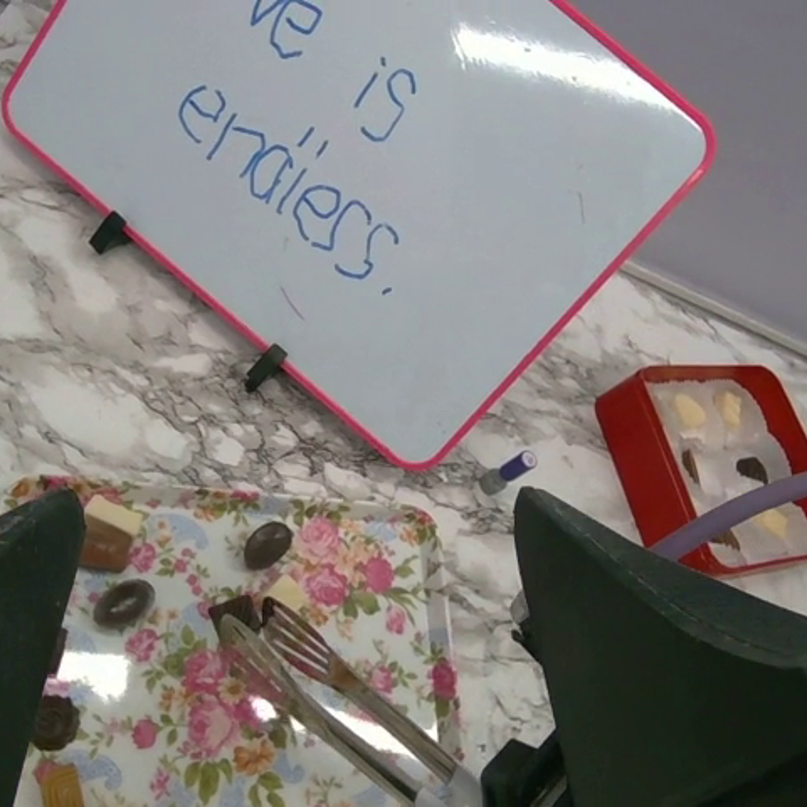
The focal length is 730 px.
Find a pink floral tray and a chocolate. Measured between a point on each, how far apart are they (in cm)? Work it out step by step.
Pink floral tray: pixel (184, 743), depth ≈ 42.1 cm
Chocolate: pixel (128, 597), depth ≈ 42.8 cm
Offset across the image ≈ 9.0 cm
Depth offset = 42.8 − 42.1 = 0.7 cm
Straight-line distance = √(offset across the image² + depth offset²) = √(9.0² + 0.7²) = 9.0 cm
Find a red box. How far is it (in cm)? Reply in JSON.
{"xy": [658, 496], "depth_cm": 60.2}
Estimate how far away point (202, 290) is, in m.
0.531
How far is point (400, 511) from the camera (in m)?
0.534
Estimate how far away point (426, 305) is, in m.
0.502
